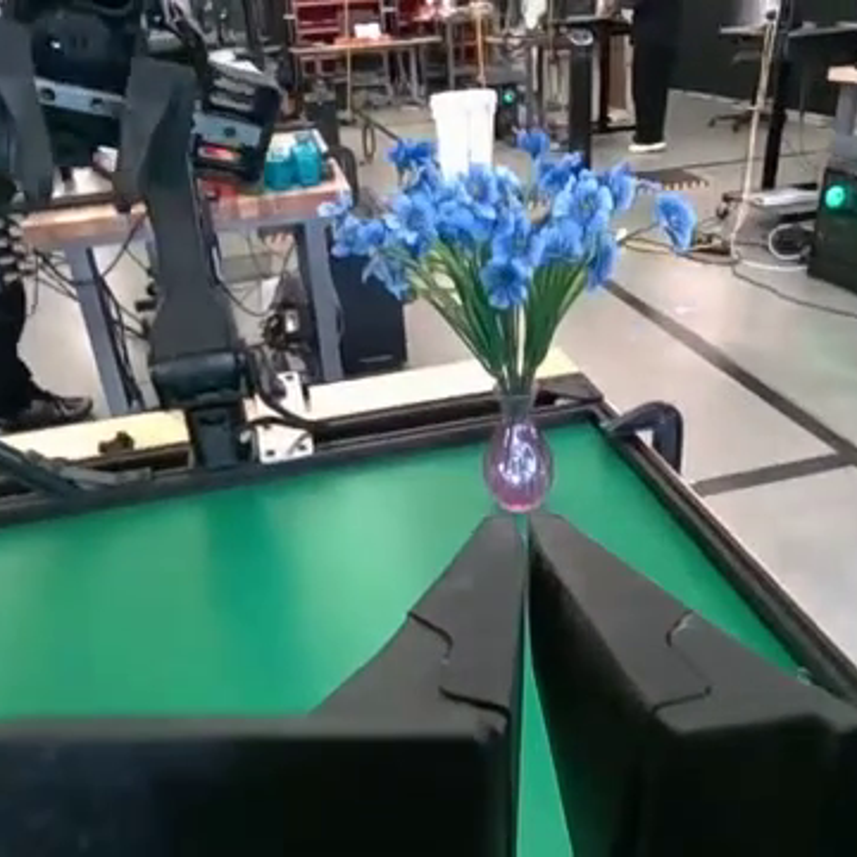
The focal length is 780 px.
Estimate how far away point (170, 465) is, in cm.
75.9
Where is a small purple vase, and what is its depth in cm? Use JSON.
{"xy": [517, 455], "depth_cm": 63.8}
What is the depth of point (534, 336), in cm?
57.5
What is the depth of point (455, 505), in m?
0.67
